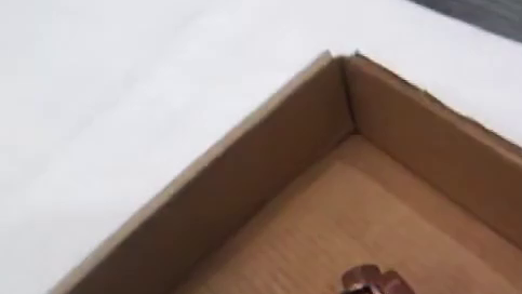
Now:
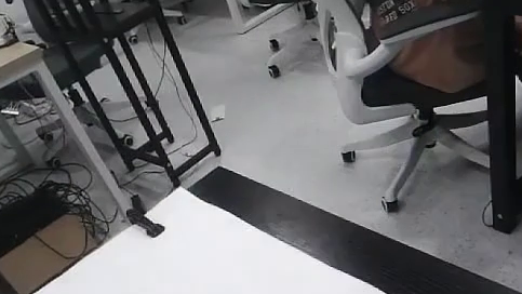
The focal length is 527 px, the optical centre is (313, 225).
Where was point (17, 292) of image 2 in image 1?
out of view
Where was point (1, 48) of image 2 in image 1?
out of view
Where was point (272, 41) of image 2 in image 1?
out of view
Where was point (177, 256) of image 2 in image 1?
out of view
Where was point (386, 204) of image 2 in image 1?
out of view
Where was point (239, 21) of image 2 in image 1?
out of view
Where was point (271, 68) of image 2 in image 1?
out of view
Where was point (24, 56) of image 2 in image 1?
out of view
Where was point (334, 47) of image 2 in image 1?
out of view
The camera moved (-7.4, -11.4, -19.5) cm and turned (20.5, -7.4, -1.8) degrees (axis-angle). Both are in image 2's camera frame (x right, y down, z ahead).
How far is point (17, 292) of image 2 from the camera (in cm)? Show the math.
Match in image 1: out of view, so can't triangulate
Estimated depth: about 184.2 cm
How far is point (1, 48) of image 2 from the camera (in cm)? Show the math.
Match in image 1: out of view, so can't triangulate
Estimated depth: about 173.0 cm
